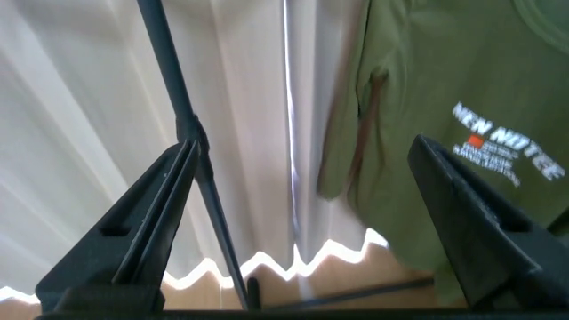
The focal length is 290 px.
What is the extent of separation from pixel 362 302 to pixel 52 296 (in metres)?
1.032

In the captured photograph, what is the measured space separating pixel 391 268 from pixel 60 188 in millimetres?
1034

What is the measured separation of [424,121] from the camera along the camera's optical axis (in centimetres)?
44.7

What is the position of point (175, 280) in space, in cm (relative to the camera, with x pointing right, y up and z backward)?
(-38.6, -44.5, -106.0)

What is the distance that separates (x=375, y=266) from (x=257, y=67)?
84.3 centimetres

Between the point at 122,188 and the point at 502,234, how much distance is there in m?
0.739

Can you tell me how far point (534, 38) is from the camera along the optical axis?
0.986ft

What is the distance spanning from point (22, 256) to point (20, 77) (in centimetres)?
63.8

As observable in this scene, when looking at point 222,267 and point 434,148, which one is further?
point 222,267

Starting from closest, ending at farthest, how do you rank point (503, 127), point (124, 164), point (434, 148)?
point (434, 148) → point (503, 127) → point (124, 164)

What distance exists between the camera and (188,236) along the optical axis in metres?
0.937

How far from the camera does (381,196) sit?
0.603 metres

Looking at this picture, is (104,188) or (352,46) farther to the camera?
(104,188)

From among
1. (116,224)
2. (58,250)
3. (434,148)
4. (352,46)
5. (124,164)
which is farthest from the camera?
(58,250)

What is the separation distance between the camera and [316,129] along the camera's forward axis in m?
0.623

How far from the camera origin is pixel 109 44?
48.6 centimetres

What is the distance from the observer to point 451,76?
1.266ft

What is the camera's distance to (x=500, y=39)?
0.325 m

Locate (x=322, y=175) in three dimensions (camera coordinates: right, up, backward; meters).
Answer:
(0.103, -0.041, -0.731)

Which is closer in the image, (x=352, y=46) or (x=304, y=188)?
(x=352, y=46)

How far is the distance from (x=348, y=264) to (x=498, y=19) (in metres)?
0.912

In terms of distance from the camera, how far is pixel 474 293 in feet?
0.352

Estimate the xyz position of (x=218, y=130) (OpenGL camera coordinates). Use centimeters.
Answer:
(-14.1, 6.5, -65.2)
